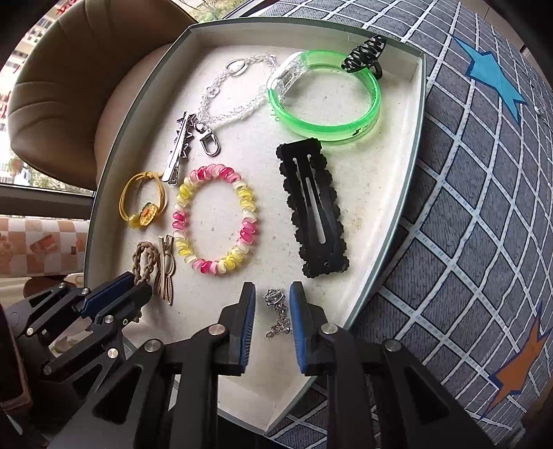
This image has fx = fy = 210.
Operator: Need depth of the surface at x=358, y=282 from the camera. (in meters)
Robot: 0.118 m
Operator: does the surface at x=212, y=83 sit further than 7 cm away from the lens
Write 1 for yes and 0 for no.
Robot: 1
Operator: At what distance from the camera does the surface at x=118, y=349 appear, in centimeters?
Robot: 8.6 cm
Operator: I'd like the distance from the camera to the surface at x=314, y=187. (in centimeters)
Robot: 12.1 cm
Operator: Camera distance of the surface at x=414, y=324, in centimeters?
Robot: 11.2 cm
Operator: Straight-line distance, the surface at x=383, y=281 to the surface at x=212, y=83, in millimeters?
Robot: 204 mm
